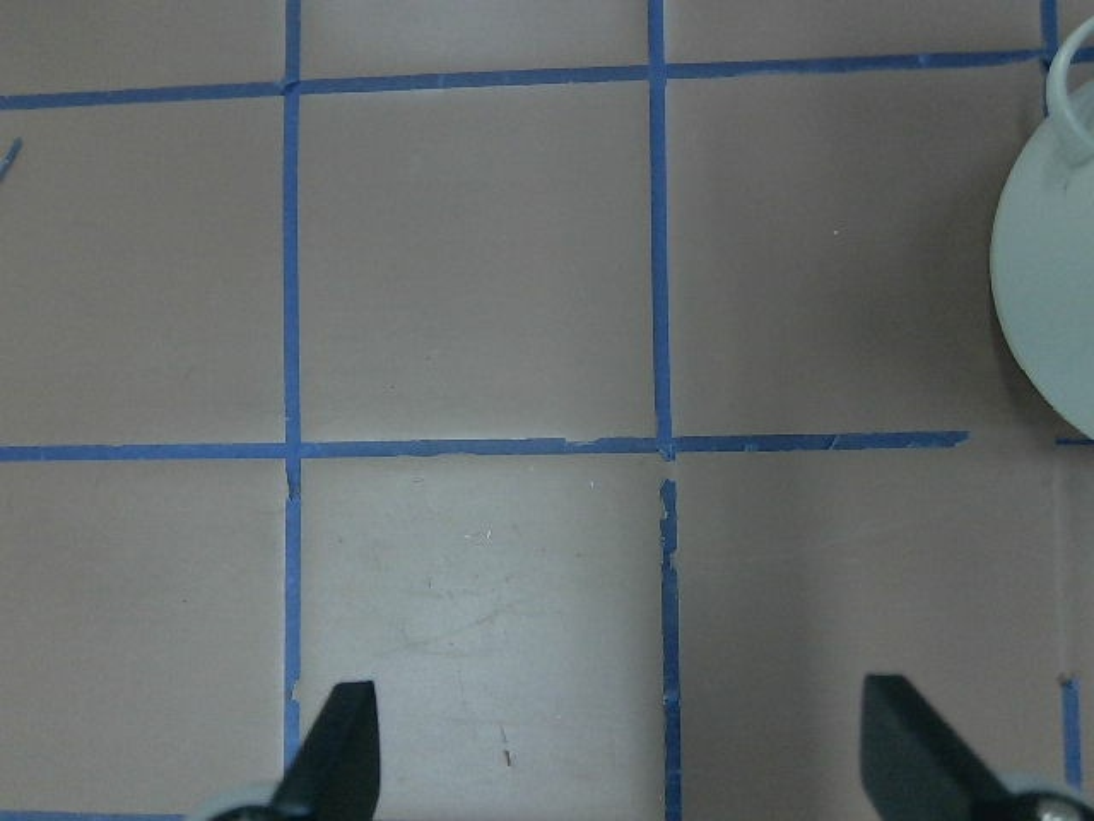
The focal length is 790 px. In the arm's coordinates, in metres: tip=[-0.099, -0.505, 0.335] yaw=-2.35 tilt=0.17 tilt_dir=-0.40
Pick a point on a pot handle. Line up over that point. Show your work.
Pot handle: at (1069, 127)
Where the gripper would land: (605, 531)
Offset right in the image ≈ 0.258 m
Offset up in the image ≈ 0.227 m
Image right, in the arm's axes = (cos(yaw), sin(yaw)) = (cos(-2.35), sin(-2.35)) = (-0.703, -0.711)
Image up, in the arm's axes = (-sin(yaw), cos(yaw)) = (0.711, -0.703)
Move = offset right × image right + offset up × image up = 0.258 × (-0.703, -0.711) + 0.227 × (0.711, -0.703) = (-0.020, -0.343) m
Goal = tip + move = (-0.099, -0.505) + (-0.020, -0.343) = (-0.119, -0.848) m
Length of the move = √((-0.020)² + (-0.343)²) = 0.344 m
Lined up before the move (within 0.02 m)? 0.344 ≥ 0.02, so no
